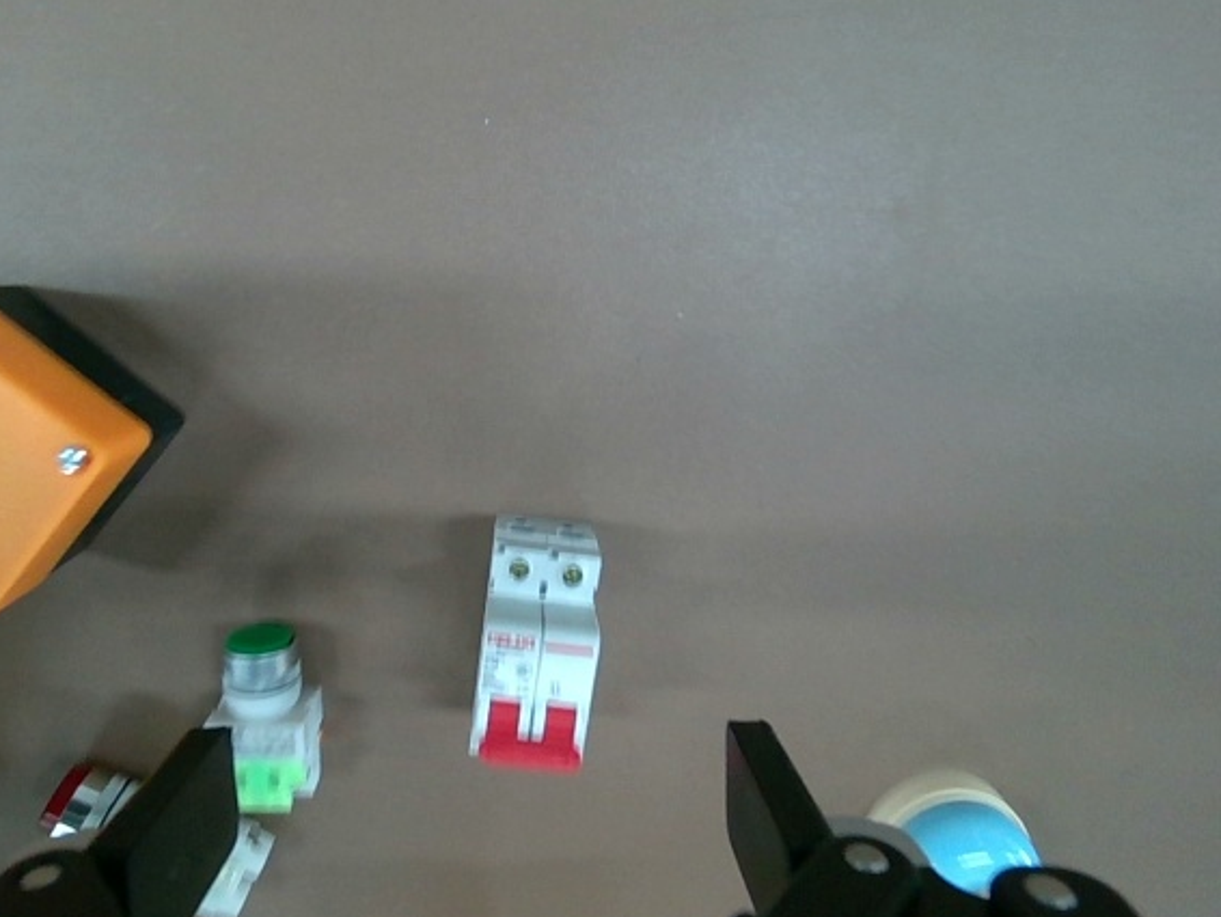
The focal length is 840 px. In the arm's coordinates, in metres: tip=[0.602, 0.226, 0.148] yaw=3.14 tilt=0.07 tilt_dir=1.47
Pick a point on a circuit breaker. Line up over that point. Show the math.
Circuit breaker: at (538, 641)
Going straight down, the gripper lands at: (501, 552)
Error right in the picture ≈ 0.011 m
Error up in the picture ≈ -0.021 m
Picture right, in the arm's axes = (cos(yaw), sin(yaw)) = (cos(3.14), sin(3.14)) = (-1.000, 0.002)
Picture up, in the arm's axes = (-sin(yaw), cos(yaw)) = (-0.002, -1.000)
Move = error right × picture right + error up × picture up = 0.011 × (-1.000, 0.002) + (-0.021) × (-0.002, -1.000) = (-0.011, 0.021) m
Target = tip + move = (0.602, 0.226) + (-0.011, 0.021) = (0.591, 0.247) m
Length of the move = √((-0.011)² + 0.021²) = 0.024 m
Already lined up (within 0.02 m)? 0.024 ≥ 0.02, so no
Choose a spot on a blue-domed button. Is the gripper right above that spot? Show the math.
Blue-domed button: at (952, 831)
Going straight down, the gripper lands at: (501, 552)
Error right in the picture ≈ 0.170 m
Error up in the picture ≈ -0.124 m
Picture right, in the arm's axes = (cos(yaw), sin(yaw)) = (cos(3.14), sin(3.14)) = (-1.000, 0.002)
Picture up, in the arm's axes = (-sin(yaw), cos(yaw)) = (-0.002, -1.000)
Move = error right × picture right + error up × picture up = 0.170 × (-1.000, 0.002) + (-0.124) × (-0.002, -1.000) = (-0.170, 0.124) m
Target = tip + move = (0.602, 0.226) + (-0.170, 0.124) = (0.432, 0.350) m
Length of the move = √((-0.170)² + 0.124²) = 0.210 m
Lined up (within 0.02 m)? 0.210 ≥ 0.02, so no
